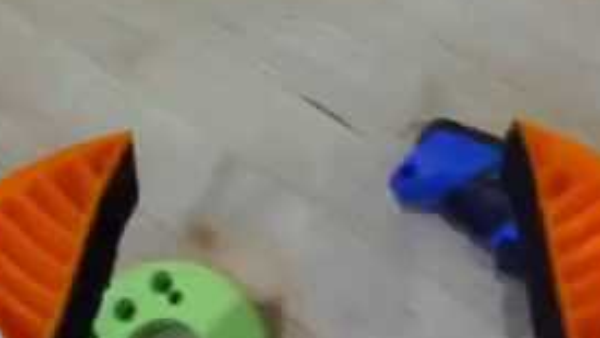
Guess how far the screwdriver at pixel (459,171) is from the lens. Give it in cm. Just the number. 33.9
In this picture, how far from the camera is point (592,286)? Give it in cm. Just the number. 16.5
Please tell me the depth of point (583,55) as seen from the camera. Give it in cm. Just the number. 39.6
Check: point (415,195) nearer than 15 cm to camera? No
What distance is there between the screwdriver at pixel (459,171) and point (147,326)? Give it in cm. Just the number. 14.8
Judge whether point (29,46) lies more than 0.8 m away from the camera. No
